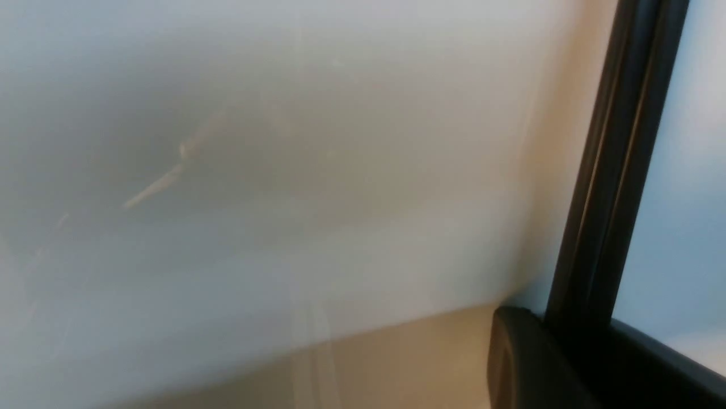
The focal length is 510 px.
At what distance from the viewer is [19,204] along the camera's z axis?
0.301ft

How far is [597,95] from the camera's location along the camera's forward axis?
0.098 meters

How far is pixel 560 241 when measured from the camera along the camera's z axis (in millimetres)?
107

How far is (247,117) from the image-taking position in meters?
0.089

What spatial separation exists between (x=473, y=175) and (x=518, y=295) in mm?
31

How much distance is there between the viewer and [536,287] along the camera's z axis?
112mm

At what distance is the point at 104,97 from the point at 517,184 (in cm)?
7.7

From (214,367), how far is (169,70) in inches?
2.44

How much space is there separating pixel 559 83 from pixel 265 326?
76 mm

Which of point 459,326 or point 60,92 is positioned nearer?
point 60,92

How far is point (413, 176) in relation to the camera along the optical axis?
96mm

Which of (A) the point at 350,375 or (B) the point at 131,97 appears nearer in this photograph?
(B) the point at 131,97

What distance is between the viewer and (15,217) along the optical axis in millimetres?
92

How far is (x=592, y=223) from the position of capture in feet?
0.331

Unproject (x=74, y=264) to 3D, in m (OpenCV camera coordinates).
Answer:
(-0.055, 0.010, 0.097)

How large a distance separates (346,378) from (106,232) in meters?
0.059

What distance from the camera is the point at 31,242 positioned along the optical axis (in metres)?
0.094

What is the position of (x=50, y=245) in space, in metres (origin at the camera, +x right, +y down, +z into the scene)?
(-0.058, 0.006, 0.095)

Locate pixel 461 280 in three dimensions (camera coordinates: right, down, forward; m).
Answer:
(0.020, 0.015, 0.106)

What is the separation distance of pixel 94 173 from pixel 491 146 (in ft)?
0.238

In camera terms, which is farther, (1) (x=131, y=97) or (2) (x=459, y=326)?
(2) (x=459, y=326)
